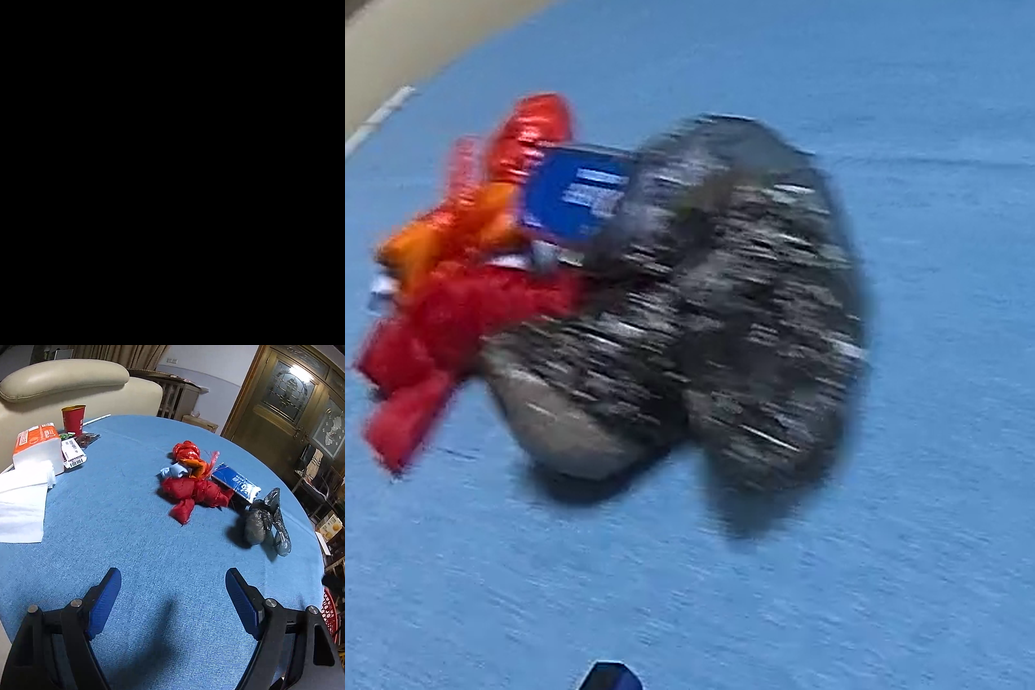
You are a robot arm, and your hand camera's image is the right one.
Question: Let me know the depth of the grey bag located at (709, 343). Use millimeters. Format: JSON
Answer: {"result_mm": 225}

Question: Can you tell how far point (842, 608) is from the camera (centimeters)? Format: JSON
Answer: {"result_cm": 19.2}

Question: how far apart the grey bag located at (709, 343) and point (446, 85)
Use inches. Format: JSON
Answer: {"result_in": 23.1}

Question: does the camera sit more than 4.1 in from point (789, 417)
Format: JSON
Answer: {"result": true}

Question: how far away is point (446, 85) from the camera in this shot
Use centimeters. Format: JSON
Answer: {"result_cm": 69.9}

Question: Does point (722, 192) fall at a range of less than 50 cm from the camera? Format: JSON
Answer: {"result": true}

